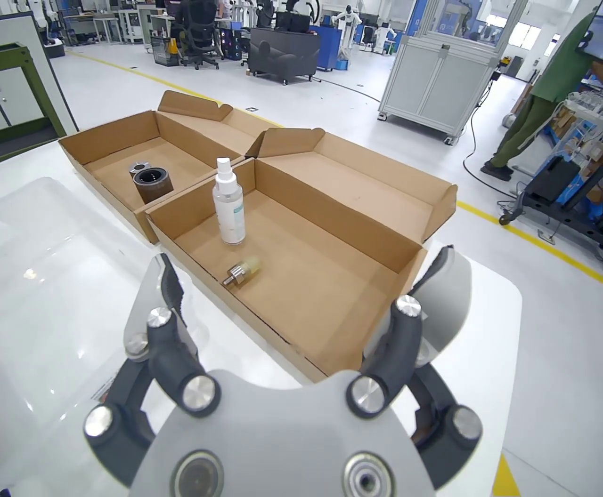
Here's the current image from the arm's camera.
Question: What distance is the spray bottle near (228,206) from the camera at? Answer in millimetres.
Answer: 302 millimetres

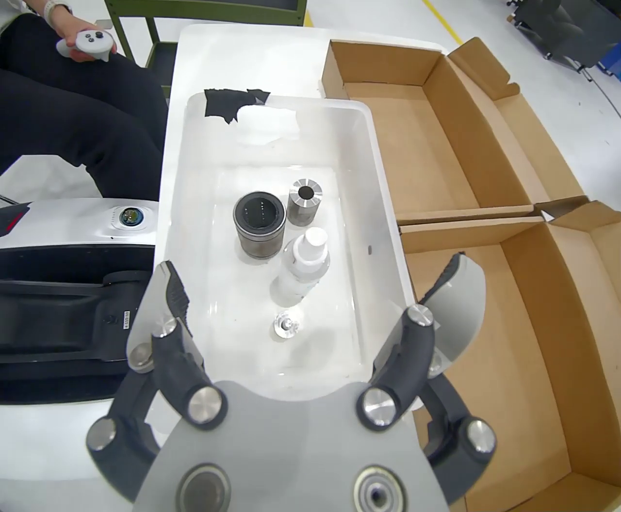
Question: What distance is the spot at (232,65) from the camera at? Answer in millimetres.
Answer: 401 millimetres

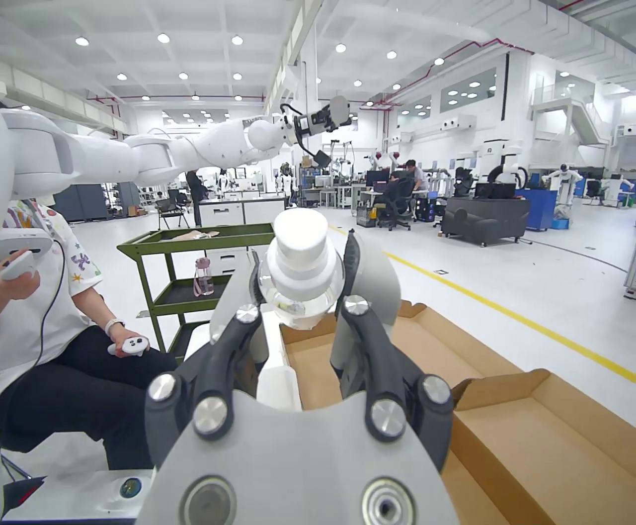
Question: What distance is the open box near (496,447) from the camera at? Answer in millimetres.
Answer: 295 millimetres

